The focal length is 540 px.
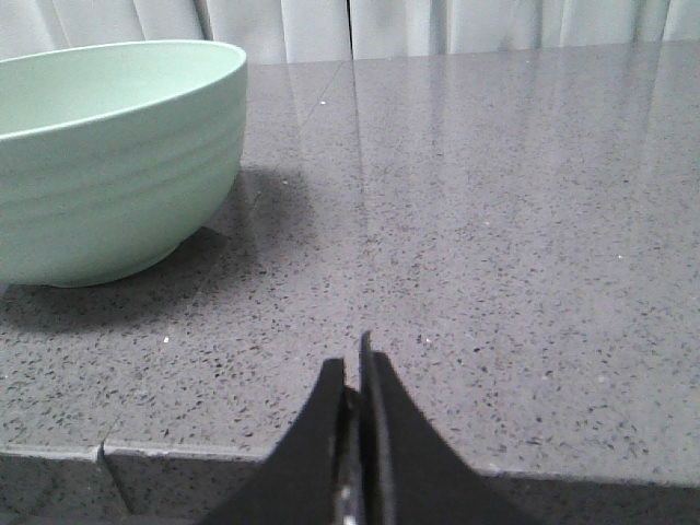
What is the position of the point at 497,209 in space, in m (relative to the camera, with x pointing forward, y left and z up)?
(0.319, -0.089, 0.024)

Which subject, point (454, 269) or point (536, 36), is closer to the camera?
point (454, 269)

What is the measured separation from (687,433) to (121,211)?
0.224m

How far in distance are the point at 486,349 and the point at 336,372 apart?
0.127 meters

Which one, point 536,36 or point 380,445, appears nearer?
point 380,445

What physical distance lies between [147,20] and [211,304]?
0.612m

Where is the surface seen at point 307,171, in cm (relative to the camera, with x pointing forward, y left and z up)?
(39.8, 2.9, 5.8)

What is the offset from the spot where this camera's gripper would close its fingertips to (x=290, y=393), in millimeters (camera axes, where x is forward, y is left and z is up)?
(88, 24, -22)

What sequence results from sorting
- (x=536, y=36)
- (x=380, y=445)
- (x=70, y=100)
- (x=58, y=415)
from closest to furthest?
1. (x=380, y=445)
2. (x=58, y=415)
3. (x=70, y=100)
4. (x=536, y=36)

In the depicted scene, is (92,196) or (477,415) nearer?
(477,415)

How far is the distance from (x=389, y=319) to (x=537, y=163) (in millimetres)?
197

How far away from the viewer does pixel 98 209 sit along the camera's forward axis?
22.1cm

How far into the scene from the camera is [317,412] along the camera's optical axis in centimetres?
8.8

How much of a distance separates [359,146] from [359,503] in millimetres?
358

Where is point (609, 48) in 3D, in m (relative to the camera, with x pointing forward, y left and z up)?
(0.649, -0.314, 0.240)

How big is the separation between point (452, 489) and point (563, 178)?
0.316 metres

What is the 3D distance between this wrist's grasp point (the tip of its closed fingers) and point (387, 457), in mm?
41

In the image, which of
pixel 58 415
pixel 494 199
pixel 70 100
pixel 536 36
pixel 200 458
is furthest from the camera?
pixel 536 36

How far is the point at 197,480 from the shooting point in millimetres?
188

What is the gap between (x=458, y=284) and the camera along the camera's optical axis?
0.255 meters

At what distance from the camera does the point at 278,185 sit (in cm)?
37.9

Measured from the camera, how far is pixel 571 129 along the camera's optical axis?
0.424 m

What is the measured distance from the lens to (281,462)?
0.247 ft

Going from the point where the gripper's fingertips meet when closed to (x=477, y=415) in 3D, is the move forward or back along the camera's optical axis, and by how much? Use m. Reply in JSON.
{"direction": "forward", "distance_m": 0.071}

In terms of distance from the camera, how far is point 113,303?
0.267 meters

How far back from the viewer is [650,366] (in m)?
0.200

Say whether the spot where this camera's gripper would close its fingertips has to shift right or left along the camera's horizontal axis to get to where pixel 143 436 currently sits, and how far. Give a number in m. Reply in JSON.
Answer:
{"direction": "left", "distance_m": 0.075}
